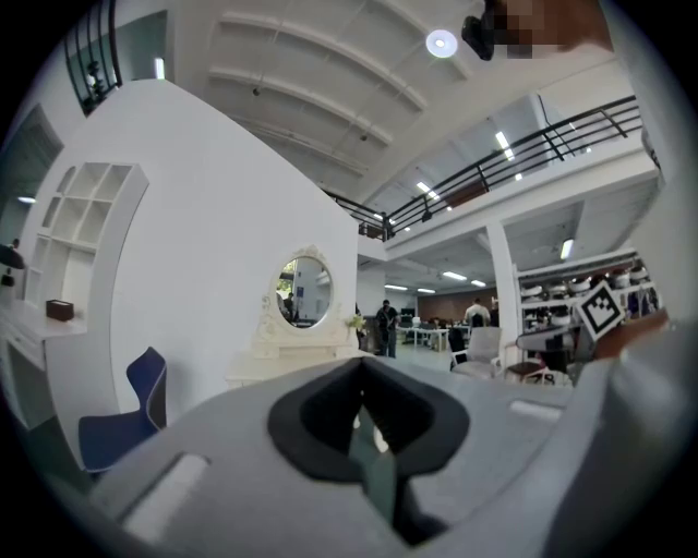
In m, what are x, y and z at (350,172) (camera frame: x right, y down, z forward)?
(-0.153, -3.413, 4.865)

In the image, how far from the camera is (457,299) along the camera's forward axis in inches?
211.77

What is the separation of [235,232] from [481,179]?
134.59 inches

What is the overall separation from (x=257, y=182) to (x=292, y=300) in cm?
101.3

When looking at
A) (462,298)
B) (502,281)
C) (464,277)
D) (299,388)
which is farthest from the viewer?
(462,298)

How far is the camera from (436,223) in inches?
104.51

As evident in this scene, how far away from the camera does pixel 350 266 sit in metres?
1.513

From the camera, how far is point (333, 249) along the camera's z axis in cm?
143.3

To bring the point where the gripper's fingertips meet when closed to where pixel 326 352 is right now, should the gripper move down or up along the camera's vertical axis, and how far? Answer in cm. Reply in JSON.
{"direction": "down", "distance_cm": 52.0}

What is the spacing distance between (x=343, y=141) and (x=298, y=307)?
490.1 centimetres

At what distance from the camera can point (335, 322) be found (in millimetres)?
1327

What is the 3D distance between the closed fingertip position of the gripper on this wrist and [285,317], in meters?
1.181

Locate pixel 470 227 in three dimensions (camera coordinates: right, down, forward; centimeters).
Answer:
(177.7, -76.9, 218.9)

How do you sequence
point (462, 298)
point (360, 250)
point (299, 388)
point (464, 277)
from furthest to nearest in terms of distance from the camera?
point (462, 298) → point (464, 277) → point (360, 250) → point (299, 388)

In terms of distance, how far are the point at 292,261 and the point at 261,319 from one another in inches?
19.52

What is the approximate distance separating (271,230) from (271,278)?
0.369 m

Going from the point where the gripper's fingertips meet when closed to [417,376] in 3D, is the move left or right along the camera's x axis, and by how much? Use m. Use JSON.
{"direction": "right", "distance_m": 0.024}

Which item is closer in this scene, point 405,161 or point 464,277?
point 405,161

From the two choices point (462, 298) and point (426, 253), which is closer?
point (426, 253)

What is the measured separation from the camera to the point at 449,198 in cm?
268.9

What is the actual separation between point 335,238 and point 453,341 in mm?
2441

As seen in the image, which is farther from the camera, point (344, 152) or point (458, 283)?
point (458, 283)

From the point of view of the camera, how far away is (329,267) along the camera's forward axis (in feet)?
4.504

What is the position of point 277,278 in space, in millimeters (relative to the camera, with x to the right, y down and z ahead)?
(-562, 11, 1127)

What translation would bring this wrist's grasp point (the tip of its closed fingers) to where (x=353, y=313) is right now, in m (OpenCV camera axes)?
(-0.020, 0.274, 1.347)

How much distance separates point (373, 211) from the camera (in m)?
3.870

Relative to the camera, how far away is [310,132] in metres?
3.596
